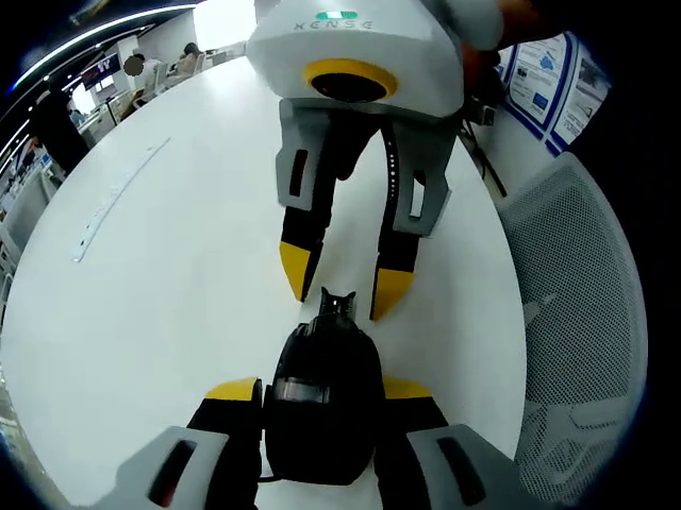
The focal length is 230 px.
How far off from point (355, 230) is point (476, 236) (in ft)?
0.471

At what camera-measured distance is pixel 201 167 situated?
0.258m

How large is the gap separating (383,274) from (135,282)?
239mm

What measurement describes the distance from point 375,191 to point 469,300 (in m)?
0.151

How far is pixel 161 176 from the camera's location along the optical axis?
10.01 inches

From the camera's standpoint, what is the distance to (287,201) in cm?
13.0

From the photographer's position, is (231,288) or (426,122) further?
(231,288)

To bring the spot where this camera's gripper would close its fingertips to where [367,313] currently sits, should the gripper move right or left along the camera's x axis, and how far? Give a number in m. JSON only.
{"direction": "right", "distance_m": 0.030}

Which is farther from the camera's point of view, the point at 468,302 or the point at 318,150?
the point at 468,302

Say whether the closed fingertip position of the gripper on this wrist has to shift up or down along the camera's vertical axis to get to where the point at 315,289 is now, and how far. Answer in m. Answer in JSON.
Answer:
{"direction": "up", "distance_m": 0.043}

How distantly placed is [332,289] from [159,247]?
0.191 metres

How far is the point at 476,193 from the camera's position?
249 mm

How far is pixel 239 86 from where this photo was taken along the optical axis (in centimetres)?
46.7

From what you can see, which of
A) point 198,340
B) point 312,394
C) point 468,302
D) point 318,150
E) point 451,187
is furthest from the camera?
point 451,187

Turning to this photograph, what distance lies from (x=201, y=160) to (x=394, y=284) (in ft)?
1.012

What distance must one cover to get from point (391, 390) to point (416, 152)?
0.374ft

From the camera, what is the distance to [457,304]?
175mm

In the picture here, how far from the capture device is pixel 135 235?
20.3 cm

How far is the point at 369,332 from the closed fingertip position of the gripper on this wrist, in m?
0.058

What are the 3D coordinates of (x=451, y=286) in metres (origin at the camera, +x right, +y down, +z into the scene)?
(0.116, 0.015, 0.183)

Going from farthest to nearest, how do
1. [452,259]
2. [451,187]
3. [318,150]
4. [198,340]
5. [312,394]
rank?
[451,187], [452,259], [198,340], [318,150], [312,394]

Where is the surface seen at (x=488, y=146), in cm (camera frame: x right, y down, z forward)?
(138.8, -105.1, 130.6)

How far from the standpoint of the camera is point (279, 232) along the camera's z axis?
0.205m

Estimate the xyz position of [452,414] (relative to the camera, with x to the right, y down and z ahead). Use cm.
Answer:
(10.2, 11.6, 13.0)

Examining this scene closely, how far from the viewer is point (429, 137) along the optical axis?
8.8cm

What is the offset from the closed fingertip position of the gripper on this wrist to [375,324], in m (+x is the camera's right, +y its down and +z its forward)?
(0.035, -0.016, 0.051)
